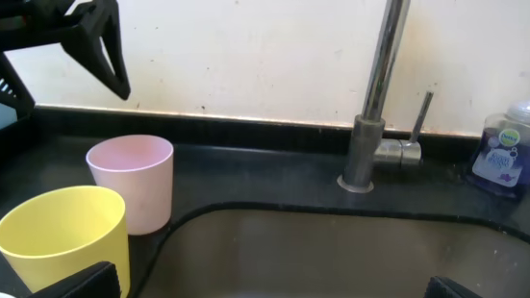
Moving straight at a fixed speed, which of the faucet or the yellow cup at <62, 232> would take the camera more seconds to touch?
the faucet
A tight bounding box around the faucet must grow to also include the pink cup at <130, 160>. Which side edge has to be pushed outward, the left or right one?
left
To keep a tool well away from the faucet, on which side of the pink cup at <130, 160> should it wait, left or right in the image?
left
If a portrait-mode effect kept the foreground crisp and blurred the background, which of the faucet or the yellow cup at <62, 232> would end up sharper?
the yellow cup
